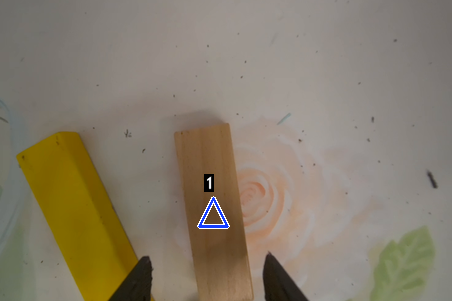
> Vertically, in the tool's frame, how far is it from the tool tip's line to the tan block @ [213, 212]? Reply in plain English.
On the wrist cam picture, the tan block @ [213, 212] is away from where the fingers aim, vertically, by 1.3 centimetres up.
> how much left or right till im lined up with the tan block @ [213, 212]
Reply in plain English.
The lateral offset of the tan block @ [213, 212] from the gripper fingertips is 0.2 centimetres to the right.
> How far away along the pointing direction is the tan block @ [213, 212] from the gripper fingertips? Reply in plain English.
The gripper's remaining advance to be level with the tan block @ [213, 212] is 2.0 centimetres.
